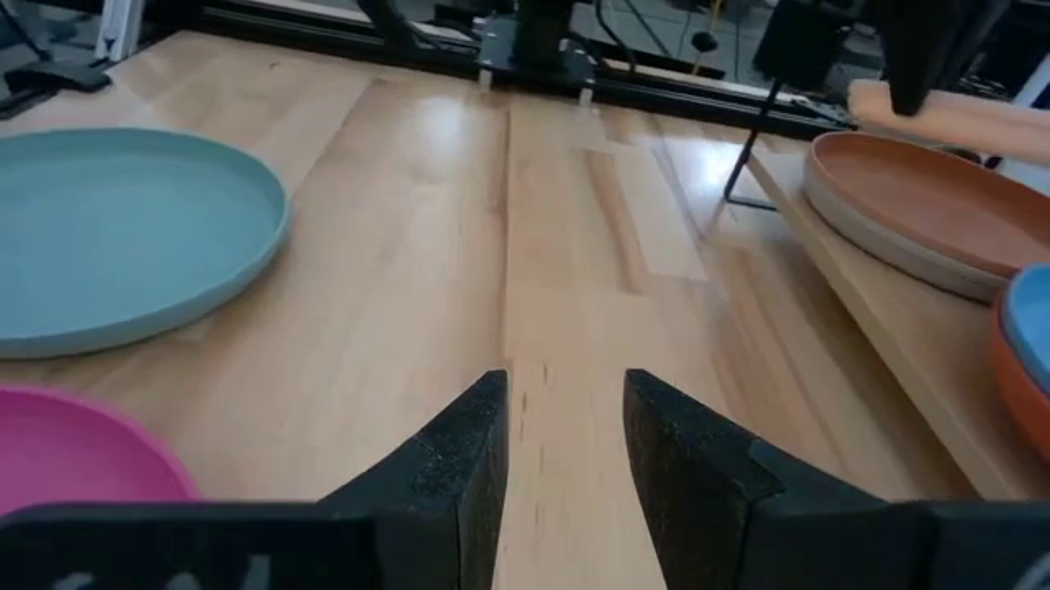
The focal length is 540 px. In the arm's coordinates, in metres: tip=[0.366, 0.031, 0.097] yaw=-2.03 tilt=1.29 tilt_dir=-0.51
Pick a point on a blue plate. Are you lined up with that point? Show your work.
Blue plate: pixel (143, 212)
Where the gripper would land, going straight down: below the picture
Offset right in the picture ≈ -0.205 m
Offset up in the picture ≈ 0.182 m
Picture right, in the arm's axes = (cos(yaw), sin(yaw)) = (cos(-2.03), sin(-2.03)) = (-0.443, -0.896)
Picture up, in the arm's axes = (-sin(yaw), cos(yaw)) = (0.896, -0.443)
Move = offset right × picture right + offset up × picture up = -0.205 × (-0.443, -0.896) + 0.182 × (0.896, -0.443) = (0.254, 0.103) m
New position = tip + move = (0.366, 0.031) + (0.254, 0.103) = (0.620, 0.134) m
Distance to move = √(0.254² + 0.103²) = 0.274 m
Lined up (within 0.02 m)? 0.274 ≥ 0.02, so no
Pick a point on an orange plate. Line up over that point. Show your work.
Orange plate: pixel (954, 205)
Where the gripper would land, going straight down: below the picture
Offset right in the picture ≈ 0.302 m
Offset up in the picture ≈ 0.261 m
Picture right, in the arm's axes = (cos(yaw), sin(yaw)) = (cos(-2.03), sin(-2.03)) = (-0.443, -0.896)
Picture up, in the arm's axes = (-sin(yaw), cos(yaw)) = (0.896, -0.443)
Move = offset right × picture right + offset up × picture up = 0.302 × (-0.443, -0.896) + 0.261 × (0.896, -0.443) = (0.100, -0.386) m
New position = tip + move = (0.366, 0.031) + (0.100, -0.386) = (0.466, -0.355) m
Distance to move = √(0.100² + (-0.386)²) = 0.399 m
Lined up to begin with (within 0.02 m)? 0.399 ≥ 0.02, so no
